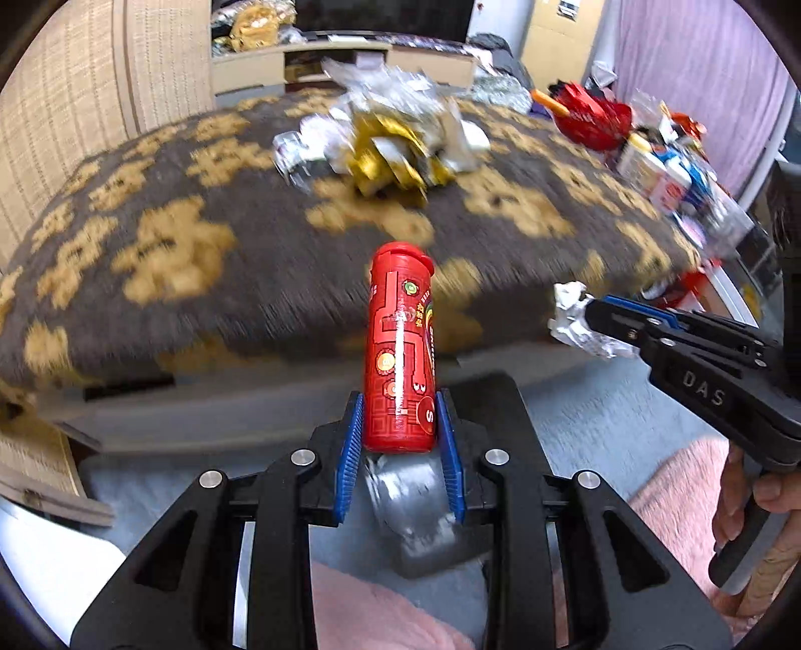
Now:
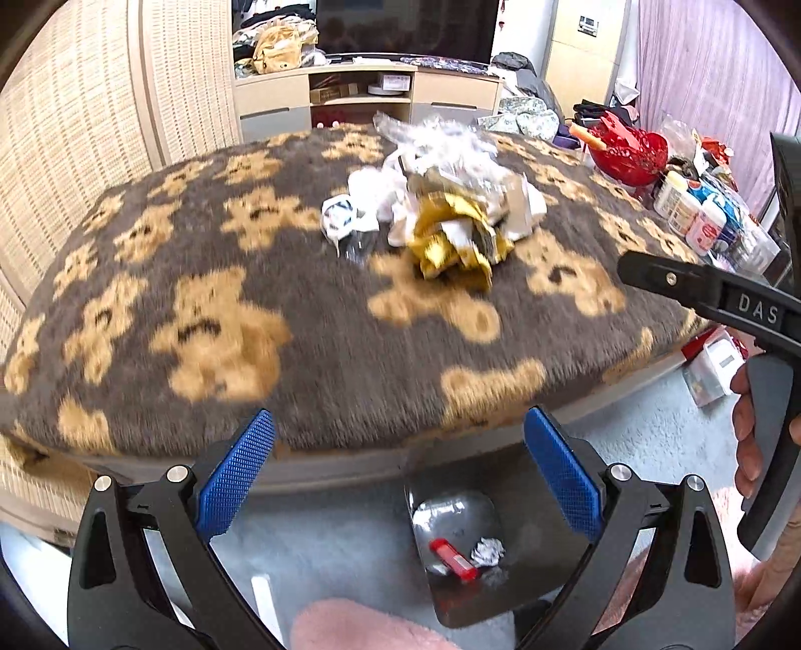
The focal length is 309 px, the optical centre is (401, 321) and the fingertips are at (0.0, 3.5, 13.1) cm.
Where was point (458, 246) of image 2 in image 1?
[390, 159]
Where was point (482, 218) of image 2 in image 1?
[415, 138]
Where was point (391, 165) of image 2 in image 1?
[341, 108]
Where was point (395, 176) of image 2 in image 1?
[343, 117]
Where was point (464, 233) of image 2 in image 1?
[397, 151]
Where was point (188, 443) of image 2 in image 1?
[134, 343]
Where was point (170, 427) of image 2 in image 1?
[120, 331]
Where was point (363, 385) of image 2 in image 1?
[295, 280]
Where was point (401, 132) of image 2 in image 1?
[350, 77]
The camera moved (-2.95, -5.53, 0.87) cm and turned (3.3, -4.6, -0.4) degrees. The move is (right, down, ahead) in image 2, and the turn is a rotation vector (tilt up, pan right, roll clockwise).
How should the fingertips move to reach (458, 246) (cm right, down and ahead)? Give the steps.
Match in image 1: (390, 159)
Lens distortion: too large to triangulate
Estimated depth ≈ 20.4 cm
Right of the camera ≈ 3.9 cm
Down from the camera ≈ -5.2 cm
From the fingertips = (right, down, depth) - fingertips = (3.9, -5.2, 20.4) - (0.0, 3.5, 13.1) = (3.9, -8.7, 7.3) cm
Between the fingers? no
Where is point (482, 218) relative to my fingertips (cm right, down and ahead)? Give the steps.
Match in image 1: (415, 138)
Lens distortion: too large to triangulate
Estimated depth ≈ 21.7 cm
Right of the camera ≈ 6.1 cm
Down from the camera ≈ -7.8 cm
From the fingertips = (right, down, depth) - fingertips = (6.1, -7.8, 21.7) - (0.0, 3.5, 13.1) = (6.1, -11.3, 8.6) cm
Between the fingers? no
